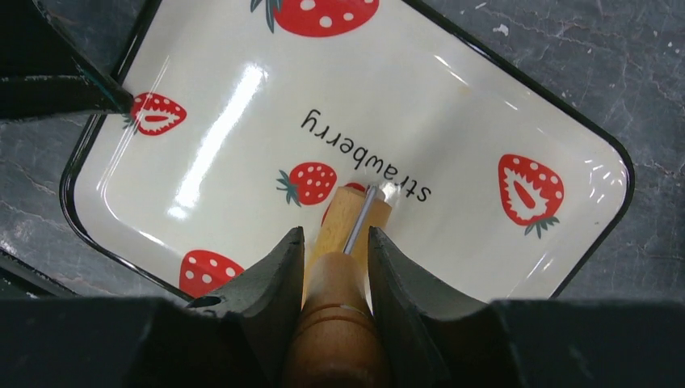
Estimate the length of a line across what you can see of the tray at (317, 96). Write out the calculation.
Physical size: about 39.6 cm
Opposite edges: (78, 145), (626, 153)
Size in pixels = sqrt((626 - 78)^2 + (153 - 145)^2) = 548 px
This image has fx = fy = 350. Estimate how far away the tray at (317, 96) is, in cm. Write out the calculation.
Distance from the camera = focal length * physical size / size in pixels = 350 * 39.6 / 548 = 25.3 cm
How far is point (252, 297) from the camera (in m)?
0.077
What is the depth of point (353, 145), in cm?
24.8
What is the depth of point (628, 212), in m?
0.263
